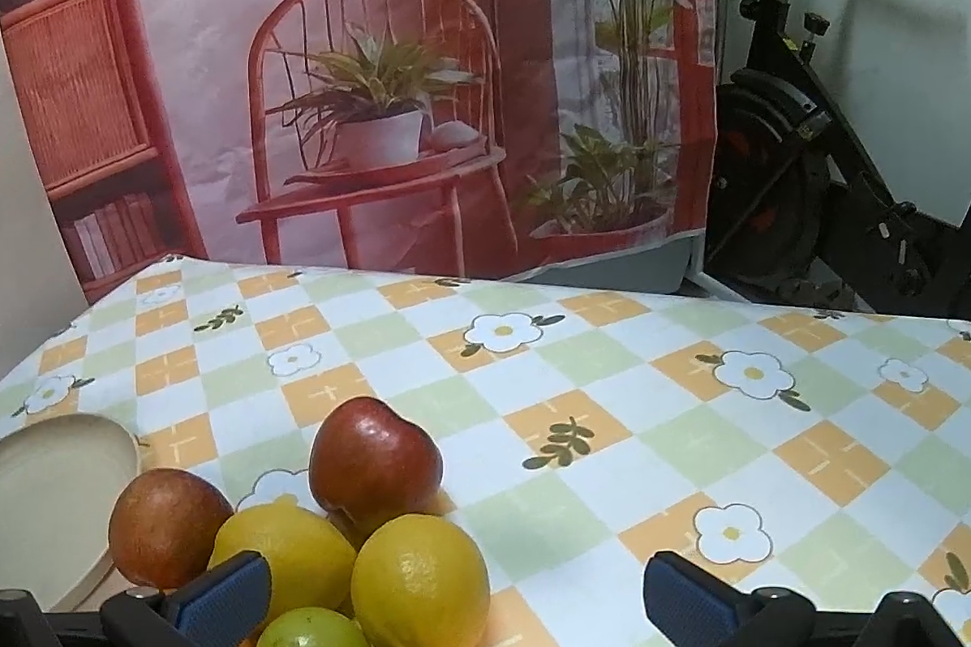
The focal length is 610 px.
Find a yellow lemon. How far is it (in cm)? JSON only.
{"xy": [418, 589], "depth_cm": 21.0}
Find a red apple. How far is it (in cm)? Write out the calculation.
Location: (374, 464)
Endpoints: (317, 432), (427, 506)
Apparent size = sqrt((427 - 317)^2 + (506 - 432)^2) = 133 px
Physical size ≈ 6.3 cm
Distance = focal length * physical size / apparent size = 610 * 6.3 / 133 = 28.9 cm
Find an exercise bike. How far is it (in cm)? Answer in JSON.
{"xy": [779, 212], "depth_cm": 112.3}
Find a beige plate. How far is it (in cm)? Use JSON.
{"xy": [22, 516], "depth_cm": 31.8}
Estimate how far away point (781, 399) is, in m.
0.340
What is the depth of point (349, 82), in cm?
81.0
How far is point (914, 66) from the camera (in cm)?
85.9
